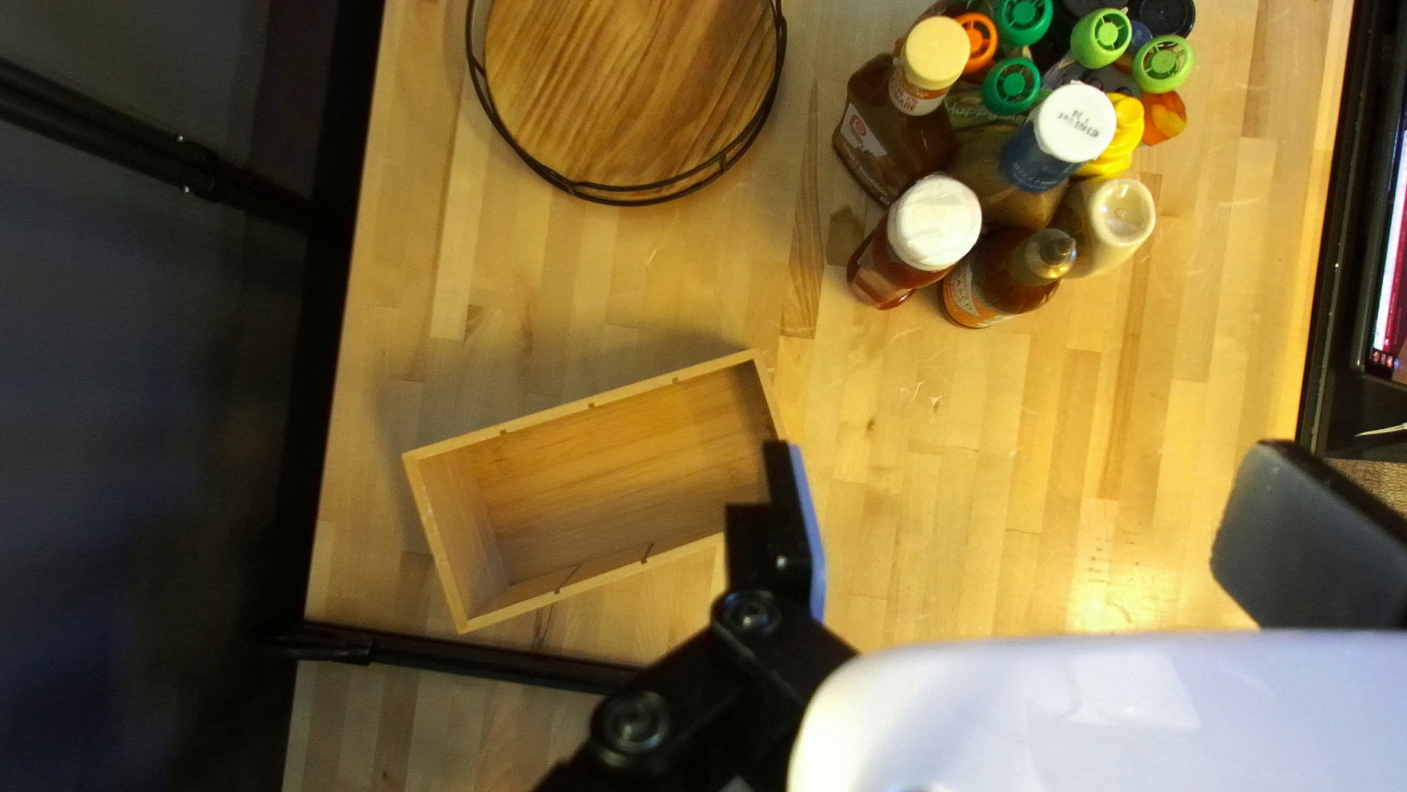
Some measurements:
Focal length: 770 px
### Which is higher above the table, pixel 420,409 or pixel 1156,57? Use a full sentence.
Of pixel 420,409 and pixel 1156,57, pixel 1156,57 is higher.

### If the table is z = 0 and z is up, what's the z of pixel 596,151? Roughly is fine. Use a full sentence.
Relative to the table, the height of pixel 596,151 is 1in.

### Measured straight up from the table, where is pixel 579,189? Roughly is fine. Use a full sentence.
Measured up from the table, pixel 579,189 is at 1in.

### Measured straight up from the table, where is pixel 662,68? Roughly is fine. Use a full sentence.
Pixel 662,68 is 1in above the table.

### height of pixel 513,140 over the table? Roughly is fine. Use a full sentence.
Pixel 513,140 is 1in above the table.

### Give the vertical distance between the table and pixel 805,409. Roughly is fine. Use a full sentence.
Pixel 805,409 is 0in above the table.

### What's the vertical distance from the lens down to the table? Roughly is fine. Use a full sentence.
The lens's height over the table is 24in.

